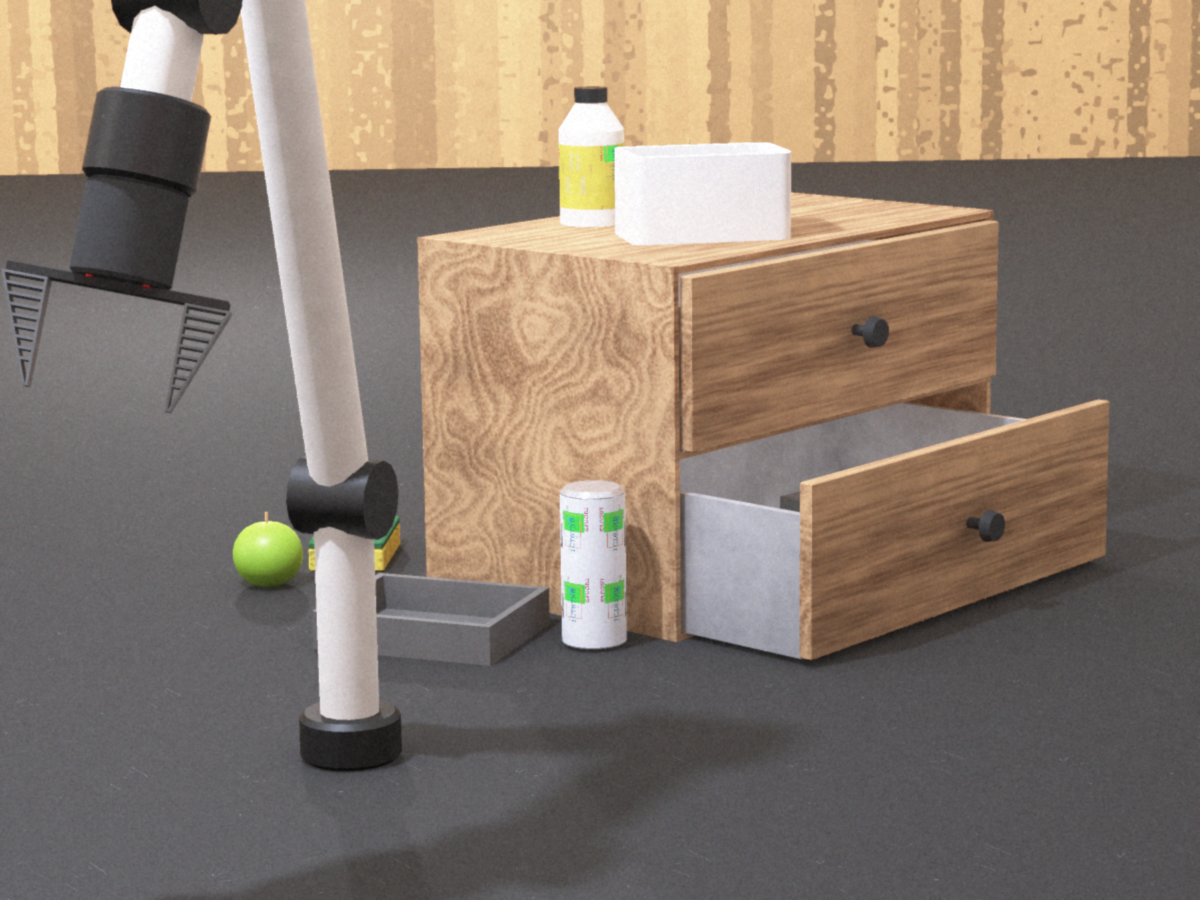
(1) Report the depth value at the bin at pixel (703, 193). Report lengths in centimetres.
Solution: 236 centimeters.
(2) What's the camera depth reading for the bottle at pixel (589, 160)? Report lengths in centimetres.
Solution: 247 centimeters.
(3) How far from the camera would you say the spot at (650, 872) is? Report lengths in centimetres.
Solution: 177 centimeters.
(4) is the camera less than 600 centimeters away from the spot at (738, 609)
Write 1 for yes and 0 for no.
Solution: 1
(5) Could you tell me how far apart the can at pixel (593, 566) and the bin at pixel (703, 193) really are? Report lengths in centimetres.
Solution: 35 centimeters.
(6) Say the depth of the tray at pixel (456, 605). Report lengths in centimetres.
Solution: 237 centimeters.
(7) For this image, determine the depth of the spot at (680, 253). Report lengths in centimetres.
Solution: 230 centimeters.
